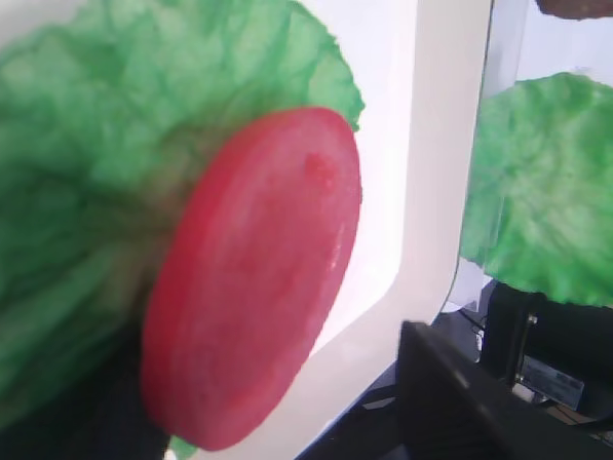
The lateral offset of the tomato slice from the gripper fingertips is 0.008 meters left.
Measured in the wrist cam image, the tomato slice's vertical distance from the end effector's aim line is 0.021 meters up.
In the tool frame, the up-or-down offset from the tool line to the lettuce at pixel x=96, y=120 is 0.054 meters up.
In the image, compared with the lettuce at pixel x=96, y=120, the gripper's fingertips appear lower.
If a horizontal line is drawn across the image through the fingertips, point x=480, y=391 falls below it.
